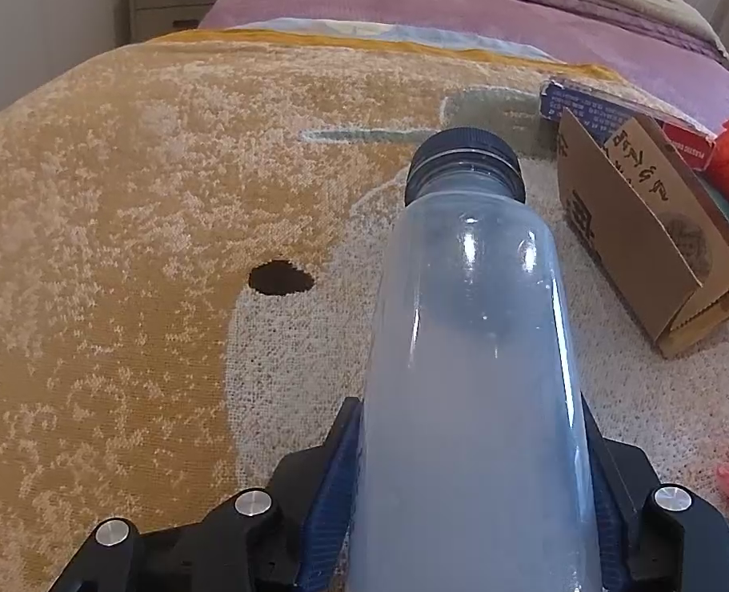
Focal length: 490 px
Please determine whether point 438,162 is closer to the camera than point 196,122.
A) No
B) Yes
B
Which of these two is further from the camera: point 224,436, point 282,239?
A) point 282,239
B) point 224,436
A
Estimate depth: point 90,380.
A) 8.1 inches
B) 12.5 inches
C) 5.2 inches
C
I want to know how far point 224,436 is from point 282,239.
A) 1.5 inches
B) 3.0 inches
B
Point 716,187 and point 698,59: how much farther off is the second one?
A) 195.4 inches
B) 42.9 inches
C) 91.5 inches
B
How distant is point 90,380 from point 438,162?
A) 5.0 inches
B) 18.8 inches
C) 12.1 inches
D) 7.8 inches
A
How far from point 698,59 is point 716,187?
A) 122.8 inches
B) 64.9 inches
B
